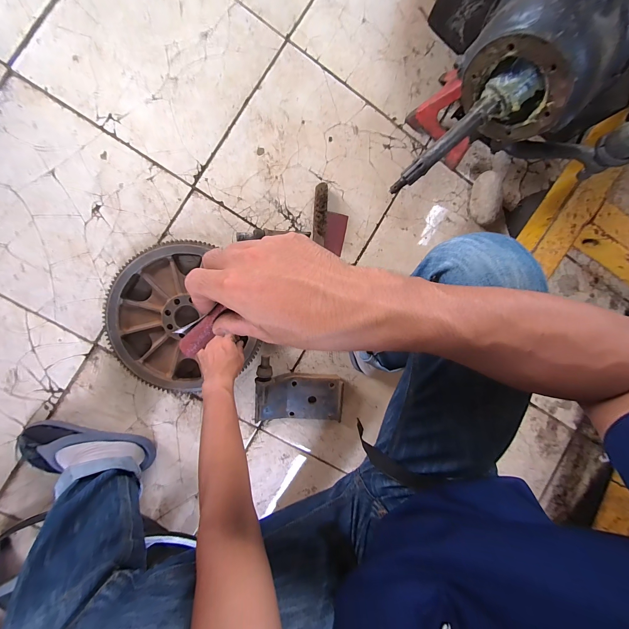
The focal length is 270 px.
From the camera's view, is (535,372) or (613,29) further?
(613,29)

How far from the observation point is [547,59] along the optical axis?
326mm

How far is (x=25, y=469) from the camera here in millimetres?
581

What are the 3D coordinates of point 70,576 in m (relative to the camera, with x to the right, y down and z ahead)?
(-0.251, 0.270, 0.283)

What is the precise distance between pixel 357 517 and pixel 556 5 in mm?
671

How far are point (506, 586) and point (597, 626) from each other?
47 mm

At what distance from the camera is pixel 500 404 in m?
0.274

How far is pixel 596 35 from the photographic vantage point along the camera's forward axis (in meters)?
0.309

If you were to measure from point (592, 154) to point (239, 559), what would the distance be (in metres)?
0.675

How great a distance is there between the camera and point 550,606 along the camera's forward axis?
0.171m

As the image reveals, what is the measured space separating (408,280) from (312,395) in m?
0.525

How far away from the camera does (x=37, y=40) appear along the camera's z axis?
1.782 ft

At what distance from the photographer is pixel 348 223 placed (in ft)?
2.202

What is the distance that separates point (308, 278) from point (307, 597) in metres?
0.378

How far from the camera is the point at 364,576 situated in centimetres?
29.4

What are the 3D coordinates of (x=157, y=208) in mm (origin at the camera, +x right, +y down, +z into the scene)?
(-344, -232, 600)

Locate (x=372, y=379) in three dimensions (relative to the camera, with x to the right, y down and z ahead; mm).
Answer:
(144, 160, 679)

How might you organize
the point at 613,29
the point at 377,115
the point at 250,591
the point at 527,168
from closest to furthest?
the point at 250,591 < the point at 613,29 < the point at 377,115 < the point at 527,168

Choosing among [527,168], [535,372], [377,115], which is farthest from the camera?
[527,168]

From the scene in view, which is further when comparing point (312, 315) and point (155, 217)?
point (155, 217)

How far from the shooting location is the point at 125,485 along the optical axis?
0.444 metres

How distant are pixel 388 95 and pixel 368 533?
2.899 feet

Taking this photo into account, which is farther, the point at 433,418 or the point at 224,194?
the point at 224,194
